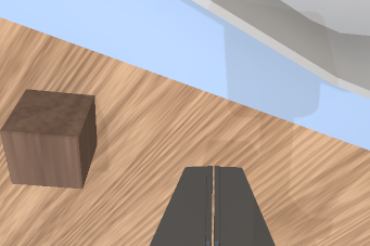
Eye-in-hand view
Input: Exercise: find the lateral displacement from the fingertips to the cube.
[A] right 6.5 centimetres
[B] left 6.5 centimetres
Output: B
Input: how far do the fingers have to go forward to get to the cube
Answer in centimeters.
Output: 2.2 centimetres.
